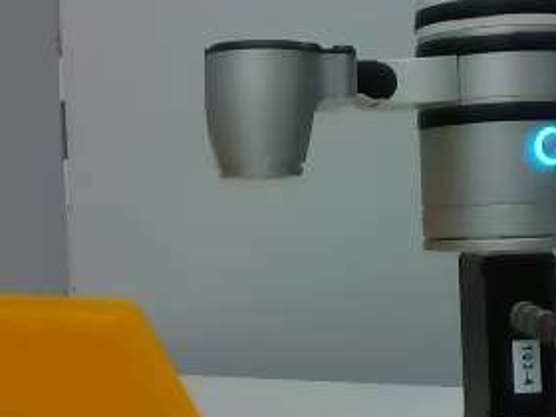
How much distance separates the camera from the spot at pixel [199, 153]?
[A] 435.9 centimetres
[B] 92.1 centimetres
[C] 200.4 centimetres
B

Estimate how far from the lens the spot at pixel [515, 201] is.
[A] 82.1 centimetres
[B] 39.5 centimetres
B

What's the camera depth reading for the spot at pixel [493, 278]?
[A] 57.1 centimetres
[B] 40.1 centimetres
B

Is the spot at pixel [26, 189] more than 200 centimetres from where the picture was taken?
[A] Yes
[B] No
B

